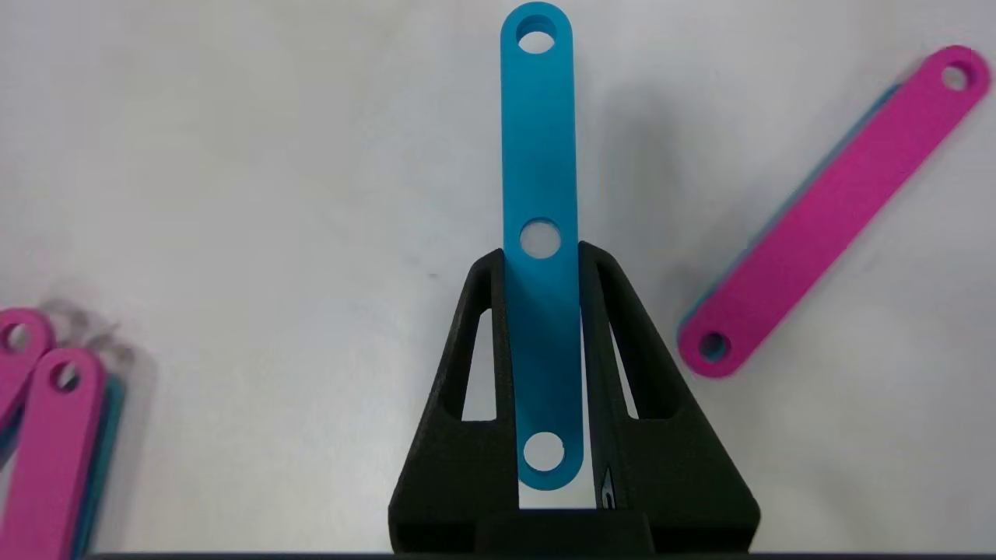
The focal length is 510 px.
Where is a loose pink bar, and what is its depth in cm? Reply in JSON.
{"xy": [832, 210], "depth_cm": 15.0}
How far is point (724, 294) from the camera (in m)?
0.148
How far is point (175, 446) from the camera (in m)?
0.160
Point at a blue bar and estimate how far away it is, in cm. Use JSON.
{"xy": [539, 155], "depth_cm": 13.1}
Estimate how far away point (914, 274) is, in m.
0.162
